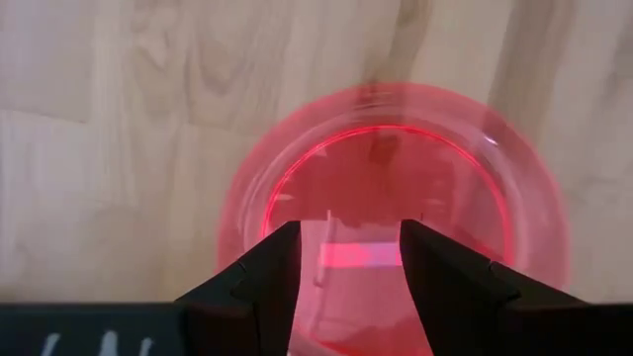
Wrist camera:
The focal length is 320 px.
the translucent pink round plastic plate at <397, 198> ahead of fingertips along the gripper's pointing direction:
4.8 centimetres
the translucent pink round plastic plate at <397, 198> left/right from fingers:
right: 2.8 centimetres
